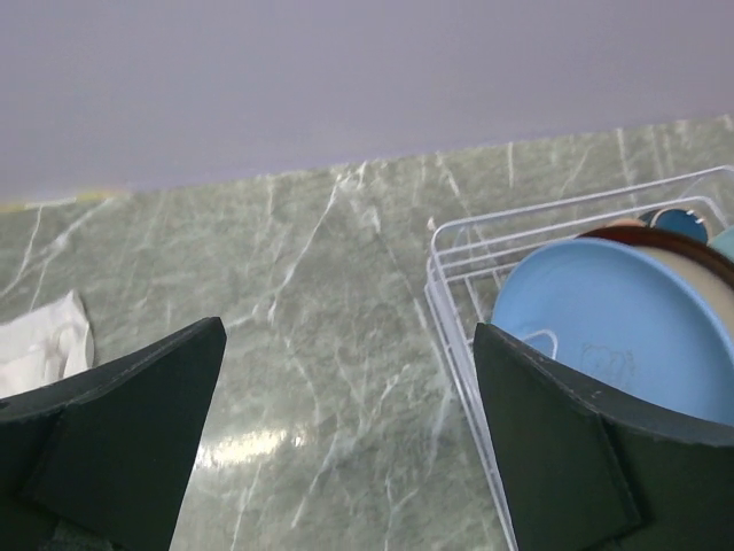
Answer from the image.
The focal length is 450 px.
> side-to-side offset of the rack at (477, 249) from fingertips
right 0.121 m
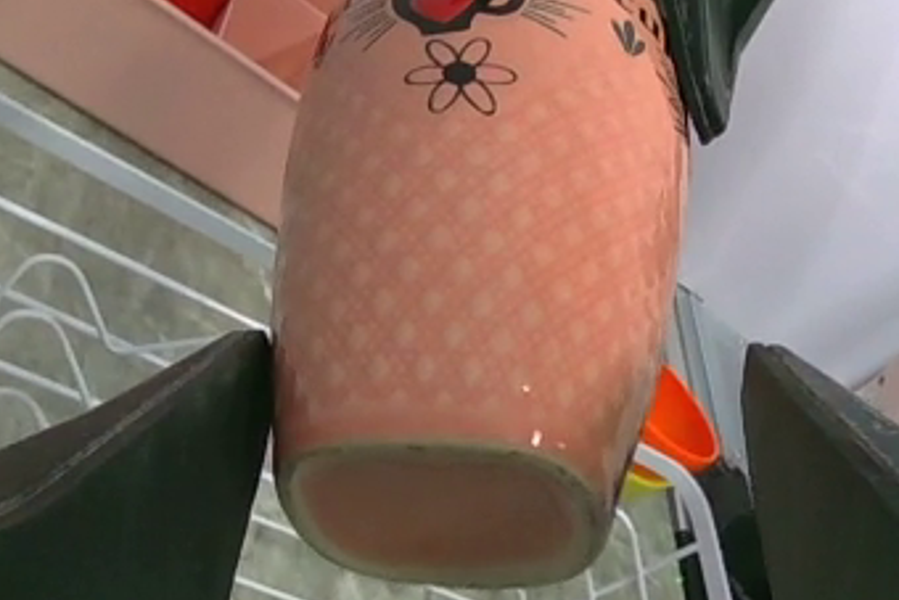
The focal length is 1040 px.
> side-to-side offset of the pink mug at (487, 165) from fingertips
left 0.002 m
